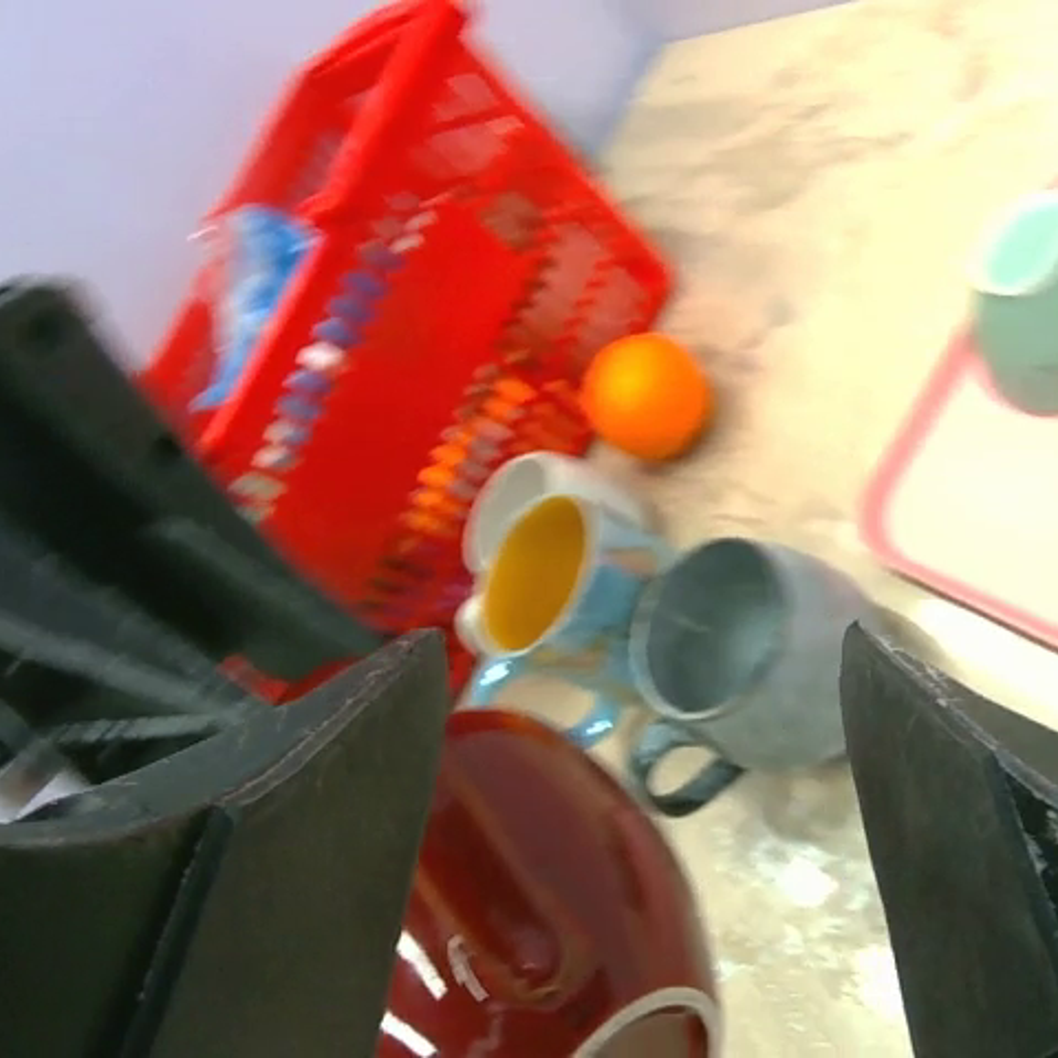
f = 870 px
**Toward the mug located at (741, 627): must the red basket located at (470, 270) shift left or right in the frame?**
right

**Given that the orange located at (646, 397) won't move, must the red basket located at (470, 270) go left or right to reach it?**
right

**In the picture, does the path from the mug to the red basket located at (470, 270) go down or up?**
up

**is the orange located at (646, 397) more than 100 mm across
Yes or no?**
no

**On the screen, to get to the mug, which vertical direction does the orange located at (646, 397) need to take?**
down

